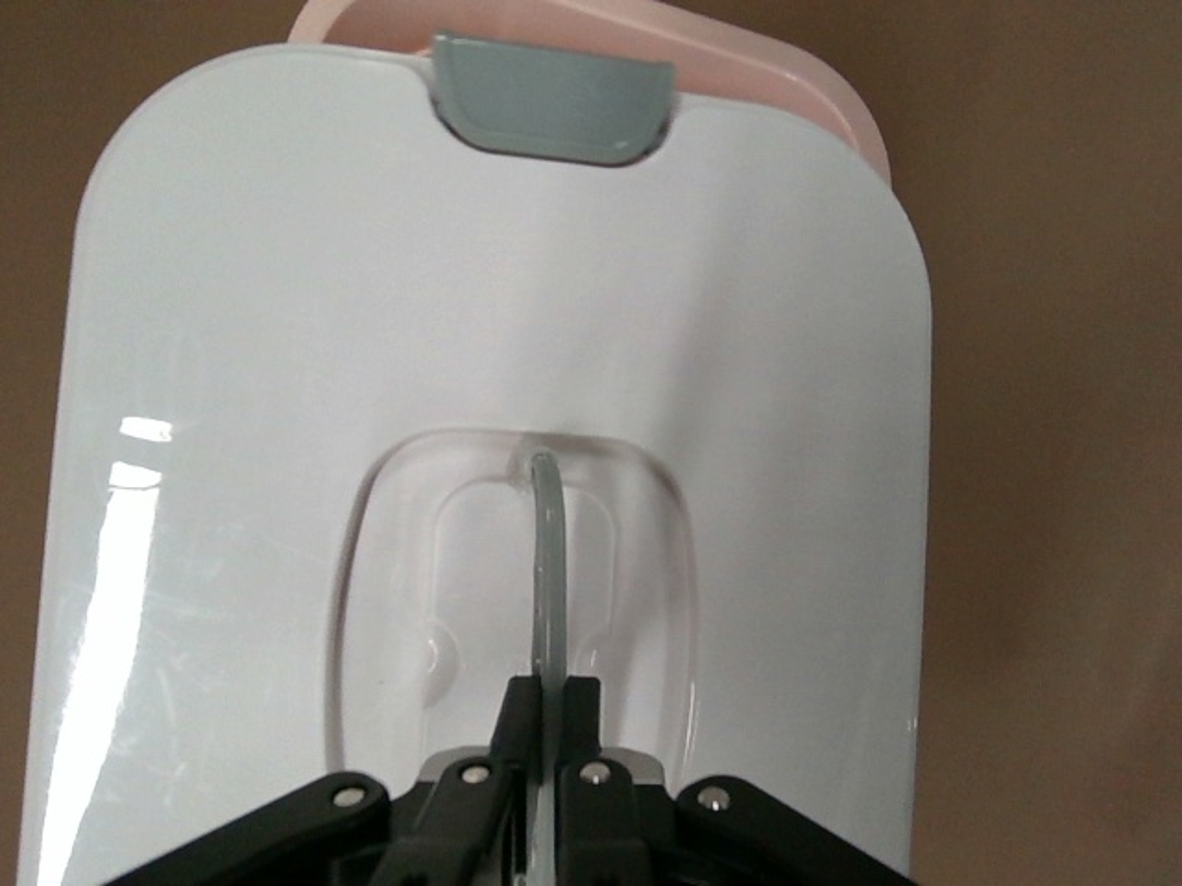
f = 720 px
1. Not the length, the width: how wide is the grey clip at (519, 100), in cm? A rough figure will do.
around 3 centimetres
